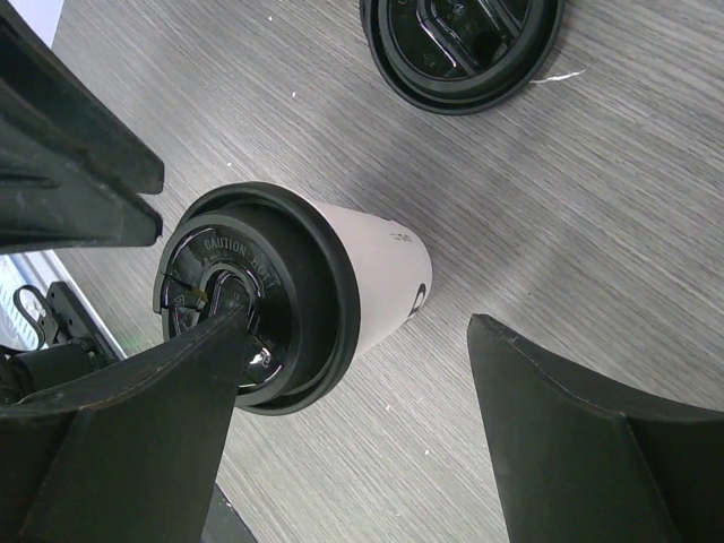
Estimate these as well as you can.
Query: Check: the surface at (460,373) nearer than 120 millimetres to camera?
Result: no
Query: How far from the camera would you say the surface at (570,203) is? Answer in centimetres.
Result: 21.3 centimetres
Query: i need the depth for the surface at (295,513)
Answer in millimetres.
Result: 320 millimetres
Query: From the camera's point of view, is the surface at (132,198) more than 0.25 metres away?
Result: no
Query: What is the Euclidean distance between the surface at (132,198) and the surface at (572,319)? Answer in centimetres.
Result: 20.0 centimetres
